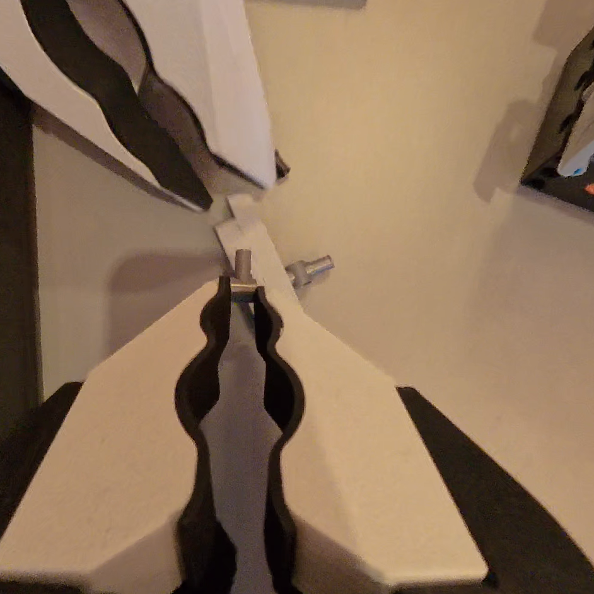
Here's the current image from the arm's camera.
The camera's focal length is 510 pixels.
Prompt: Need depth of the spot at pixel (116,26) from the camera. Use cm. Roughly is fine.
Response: 16 cm

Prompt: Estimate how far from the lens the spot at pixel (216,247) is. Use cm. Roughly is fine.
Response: 18 cm

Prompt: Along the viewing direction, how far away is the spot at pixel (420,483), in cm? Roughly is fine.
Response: 8 cm

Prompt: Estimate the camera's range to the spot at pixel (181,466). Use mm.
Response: 74 mm

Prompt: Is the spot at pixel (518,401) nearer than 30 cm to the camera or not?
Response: yes

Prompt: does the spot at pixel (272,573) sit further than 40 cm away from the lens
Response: no

